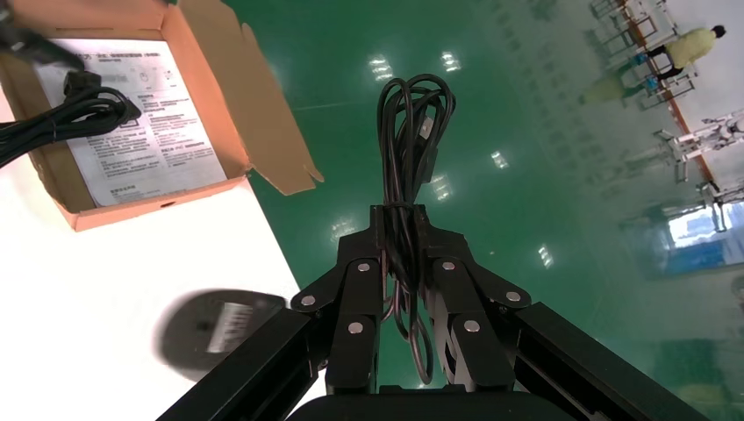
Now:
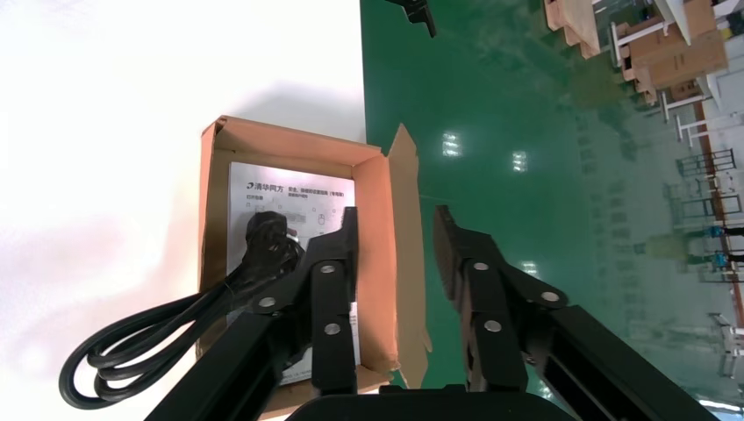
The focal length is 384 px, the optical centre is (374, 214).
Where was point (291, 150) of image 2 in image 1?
[80, 18]
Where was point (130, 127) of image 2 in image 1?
out of view
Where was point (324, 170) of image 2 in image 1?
[130, 36]
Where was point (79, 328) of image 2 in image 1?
out of view
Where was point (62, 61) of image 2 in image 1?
out of view
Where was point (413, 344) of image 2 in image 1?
[276, 161]
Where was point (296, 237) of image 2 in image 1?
[120, 92]
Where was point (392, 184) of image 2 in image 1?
[191, 25]
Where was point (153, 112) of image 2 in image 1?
out of view
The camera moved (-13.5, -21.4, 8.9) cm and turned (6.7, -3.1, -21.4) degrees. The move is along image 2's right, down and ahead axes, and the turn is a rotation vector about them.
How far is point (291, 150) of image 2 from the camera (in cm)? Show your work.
Same point in image 1: (80, 18)
Lens distortion: small
Corrected for the turn = (80, 18) rotated by (-6.7, 3.1, 21.4) degrees = (202, -4)
Disparity in y = -4 - 150 = -154 px
Pixels from centre = -4 - 214 = -218 px
Depth = (focal length * move down - pixels from centre * move ahead) / disparity = (384 * (-21.4) - (-218) * 8.9) / (-154) = (-8217.6 - (-1940.2)) / (-154) = -6277.4 / (-154) = 40.8 cm
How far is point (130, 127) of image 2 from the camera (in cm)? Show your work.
Same point in image 1: out of view, so can't triangulate
Depth by eye ≈ 32.4 cm
